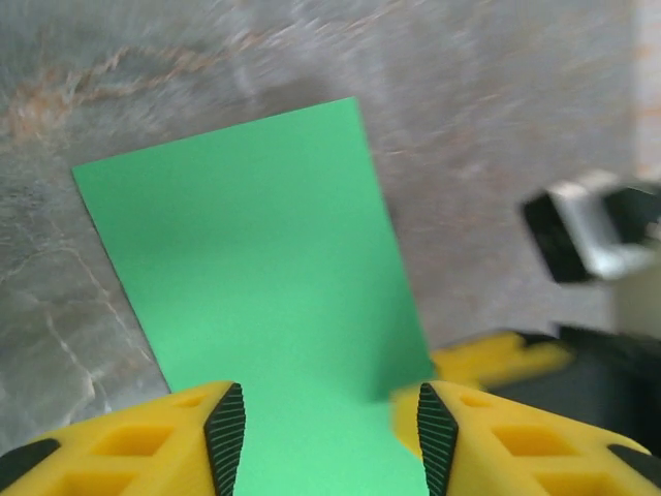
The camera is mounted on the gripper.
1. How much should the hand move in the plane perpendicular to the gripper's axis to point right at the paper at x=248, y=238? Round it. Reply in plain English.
The offset is 3cm left and 1cm up.
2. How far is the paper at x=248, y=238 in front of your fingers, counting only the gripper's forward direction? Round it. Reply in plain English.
6cm ahead.
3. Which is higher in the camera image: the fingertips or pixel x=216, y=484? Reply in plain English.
The fingertips are higher in the camera image.
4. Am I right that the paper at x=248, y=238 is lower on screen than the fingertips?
No.
